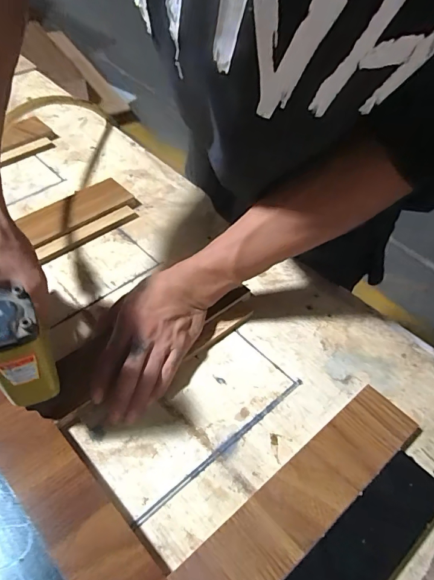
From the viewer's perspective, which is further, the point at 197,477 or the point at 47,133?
the point at 47,133

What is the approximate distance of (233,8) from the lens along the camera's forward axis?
21.2 cm

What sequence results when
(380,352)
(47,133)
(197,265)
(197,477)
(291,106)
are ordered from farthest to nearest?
(47,133), (380,352), (197,265), (197,477), (291,106)

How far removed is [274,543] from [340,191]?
0.942ft

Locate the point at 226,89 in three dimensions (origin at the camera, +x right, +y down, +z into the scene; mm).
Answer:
(4, -117, 262)

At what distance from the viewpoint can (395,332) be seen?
47.9 centimetres

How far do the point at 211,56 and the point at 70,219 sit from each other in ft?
1.176

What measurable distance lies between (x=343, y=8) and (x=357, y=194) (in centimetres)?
15.4

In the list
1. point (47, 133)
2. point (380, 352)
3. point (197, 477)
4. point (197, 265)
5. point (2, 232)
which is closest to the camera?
point (2, 232)

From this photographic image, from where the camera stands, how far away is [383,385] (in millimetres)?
419

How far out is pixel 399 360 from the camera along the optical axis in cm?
45.1

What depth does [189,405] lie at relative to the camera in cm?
38.4

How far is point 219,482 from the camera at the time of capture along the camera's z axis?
13.06 inches

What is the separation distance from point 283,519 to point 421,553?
12.4 centimetres

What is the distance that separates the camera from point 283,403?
15.61 inches

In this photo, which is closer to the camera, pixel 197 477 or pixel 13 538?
pixel 13 538

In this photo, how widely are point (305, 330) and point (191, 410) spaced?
17.2 cm

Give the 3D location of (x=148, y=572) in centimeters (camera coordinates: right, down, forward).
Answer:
(-5.3, 22.1, 26.3)

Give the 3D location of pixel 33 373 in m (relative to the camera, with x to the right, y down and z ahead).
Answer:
(-0.134, 0.061, 0.264)

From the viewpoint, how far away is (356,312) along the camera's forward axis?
19.57 inches

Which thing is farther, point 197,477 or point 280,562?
point 197,477

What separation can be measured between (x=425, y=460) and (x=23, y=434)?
387mm

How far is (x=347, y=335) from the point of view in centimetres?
46.7
